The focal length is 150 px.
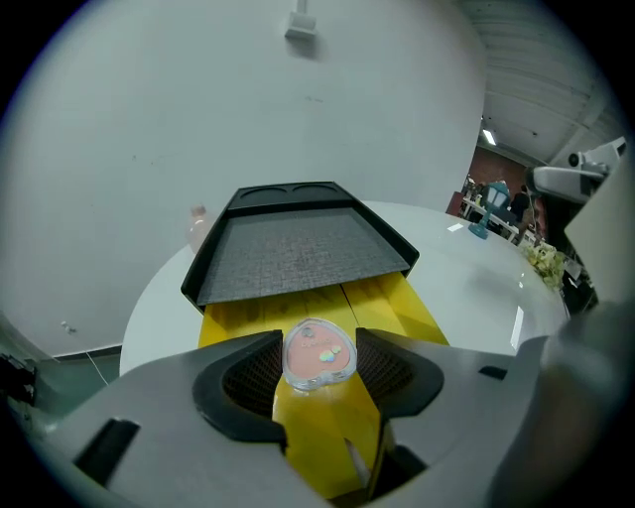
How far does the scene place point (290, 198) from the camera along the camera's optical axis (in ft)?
0.738

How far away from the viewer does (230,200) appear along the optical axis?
213 mm

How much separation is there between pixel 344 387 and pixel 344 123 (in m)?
0.717

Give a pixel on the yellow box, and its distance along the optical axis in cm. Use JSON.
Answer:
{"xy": [388, 303], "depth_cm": 16.8}

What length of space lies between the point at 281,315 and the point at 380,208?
39.4 cm

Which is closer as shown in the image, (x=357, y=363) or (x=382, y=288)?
(x=357, y=363)

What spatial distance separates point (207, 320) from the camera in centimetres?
10.8

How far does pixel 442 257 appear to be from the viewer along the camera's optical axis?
0.845 ft

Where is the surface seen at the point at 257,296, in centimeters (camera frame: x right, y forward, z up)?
(-4.7, 10.9, -3.1)

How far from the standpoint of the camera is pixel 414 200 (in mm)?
935

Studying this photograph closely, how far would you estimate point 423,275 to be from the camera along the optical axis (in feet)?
0.722

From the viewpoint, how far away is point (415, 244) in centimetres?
28.4

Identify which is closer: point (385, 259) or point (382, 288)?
point (385, 259)

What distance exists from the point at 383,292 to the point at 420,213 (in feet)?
1.258

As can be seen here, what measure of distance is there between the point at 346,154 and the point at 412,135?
17.65 inches

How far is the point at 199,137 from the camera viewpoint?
29.8cm

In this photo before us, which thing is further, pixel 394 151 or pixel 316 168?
pixel 394 151

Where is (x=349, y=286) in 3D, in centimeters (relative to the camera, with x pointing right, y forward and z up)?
(4.0, 18.7, -3.8)
